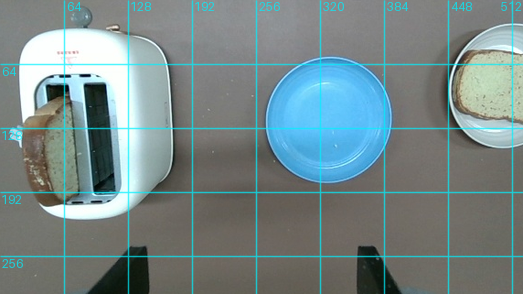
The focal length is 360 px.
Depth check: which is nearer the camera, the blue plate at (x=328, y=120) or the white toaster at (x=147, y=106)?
The white toaster

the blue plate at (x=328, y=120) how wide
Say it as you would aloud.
Eight inches

